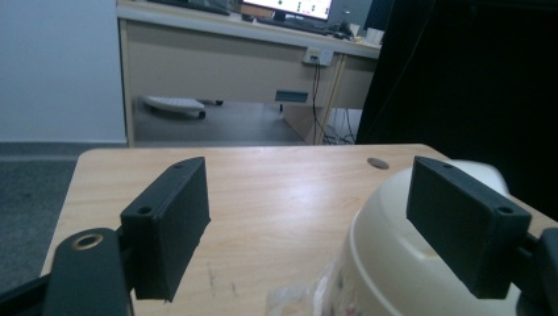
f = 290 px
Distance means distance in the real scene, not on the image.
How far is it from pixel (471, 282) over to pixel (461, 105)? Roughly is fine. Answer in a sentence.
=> Pixel (471, 282) and pixel (461, 105) are 164 centimetres apart.
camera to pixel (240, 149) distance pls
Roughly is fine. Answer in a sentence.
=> The distance between the camera and pixel (240, 149) comes out to 55 centimetres.
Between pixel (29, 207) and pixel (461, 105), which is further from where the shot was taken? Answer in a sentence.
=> From the camera's viewpoint, the farther of pixel (461, 105) and pixel (29, 207) is pixel (461, 105).
